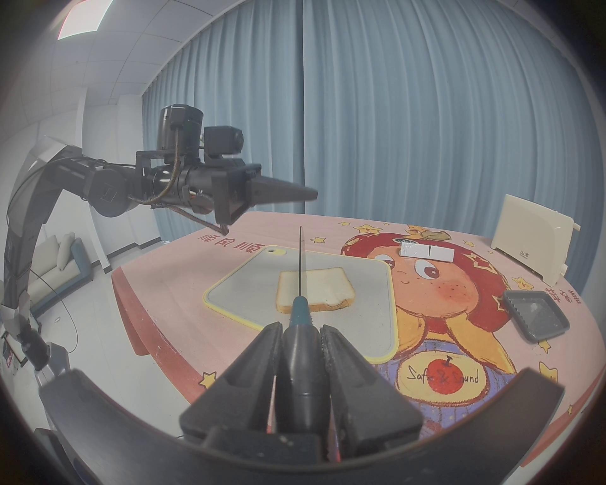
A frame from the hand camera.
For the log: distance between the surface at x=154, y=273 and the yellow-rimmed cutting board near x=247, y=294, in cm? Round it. Around 23 cm.
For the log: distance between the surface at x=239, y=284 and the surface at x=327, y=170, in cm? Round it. Around 95 cm.
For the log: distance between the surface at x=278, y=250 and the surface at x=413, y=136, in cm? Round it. Around 99 cm.
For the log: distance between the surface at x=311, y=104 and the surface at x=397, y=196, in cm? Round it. Around 79 cm.
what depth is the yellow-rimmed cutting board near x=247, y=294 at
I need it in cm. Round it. Around 22 cm.
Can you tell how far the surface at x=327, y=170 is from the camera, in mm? Around 985 mm.
